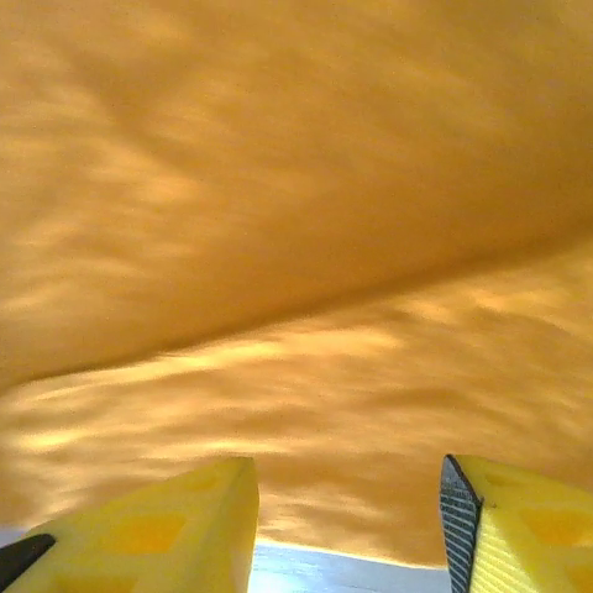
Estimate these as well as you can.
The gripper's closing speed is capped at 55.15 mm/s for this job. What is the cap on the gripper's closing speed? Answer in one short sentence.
The closing speed is capped at 55.15 mm/s.
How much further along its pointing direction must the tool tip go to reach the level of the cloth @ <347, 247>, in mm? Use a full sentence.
Counting only the direction the gripper points, the cloth @ <347, 247> is ahead of the jaw tips by 78 mm.
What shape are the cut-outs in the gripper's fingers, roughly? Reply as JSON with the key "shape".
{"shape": "four-sided"}
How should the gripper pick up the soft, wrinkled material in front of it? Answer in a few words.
Pinch a fold and lift gently
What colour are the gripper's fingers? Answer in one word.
Yellow
